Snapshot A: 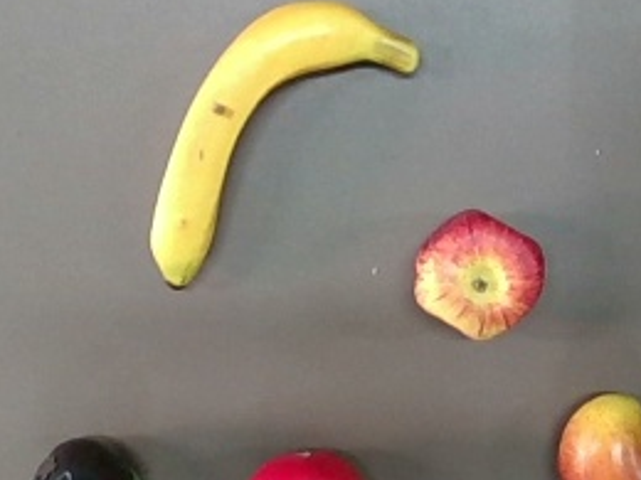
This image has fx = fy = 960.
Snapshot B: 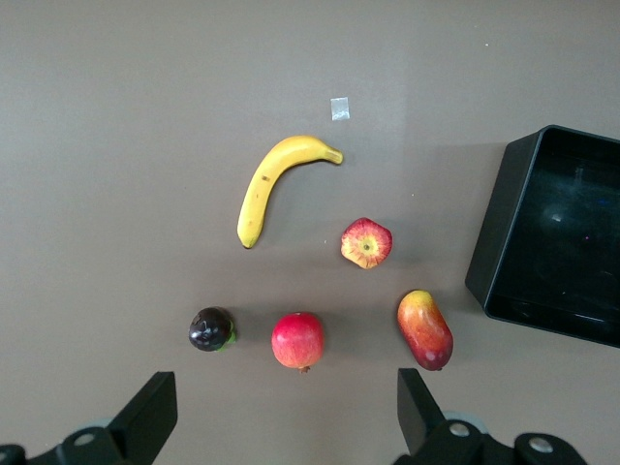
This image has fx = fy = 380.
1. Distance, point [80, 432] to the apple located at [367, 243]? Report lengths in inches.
16.2 inches.
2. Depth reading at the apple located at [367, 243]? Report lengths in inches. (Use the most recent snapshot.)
19.3 inches.
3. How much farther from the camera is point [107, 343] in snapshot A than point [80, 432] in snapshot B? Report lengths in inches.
18.4 inches.
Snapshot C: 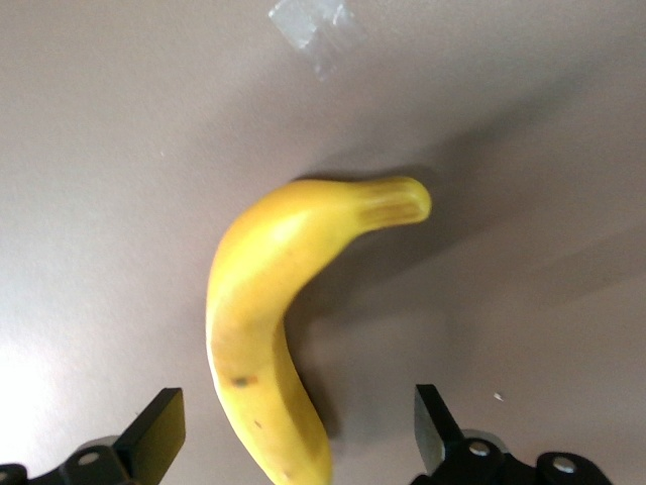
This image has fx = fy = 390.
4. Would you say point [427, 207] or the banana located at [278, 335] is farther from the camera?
The banana located at [278, 335].
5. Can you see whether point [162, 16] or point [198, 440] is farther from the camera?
Point [198, 440].
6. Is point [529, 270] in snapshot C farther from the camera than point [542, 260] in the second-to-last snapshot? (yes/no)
No.
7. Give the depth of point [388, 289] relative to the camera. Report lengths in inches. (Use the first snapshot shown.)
22.0 inches.
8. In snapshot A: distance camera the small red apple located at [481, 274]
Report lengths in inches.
19.3 inches.
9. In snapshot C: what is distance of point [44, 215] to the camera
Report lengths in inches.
7.6 inches.
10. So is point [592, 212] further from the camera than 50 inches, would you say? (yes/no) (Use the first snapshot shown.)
No.
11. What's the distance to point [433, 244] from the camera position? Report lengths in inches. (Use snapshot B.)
21.8 inches.
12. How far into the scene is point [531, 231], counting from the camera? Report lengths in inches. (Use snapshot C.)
6.3 inches.
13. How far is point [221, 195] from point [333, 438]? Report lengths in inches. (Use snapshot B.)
16.9 inches.
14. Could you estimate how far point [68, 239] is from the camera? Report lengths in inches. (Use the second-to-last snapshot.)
22.4 inches.
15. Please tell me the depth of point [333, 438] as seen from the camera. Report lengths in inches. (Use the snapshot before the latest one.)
24.1 inches.
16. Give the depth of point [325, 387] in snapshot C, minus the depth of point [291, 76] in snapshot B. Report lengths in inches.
-12.1 inches.
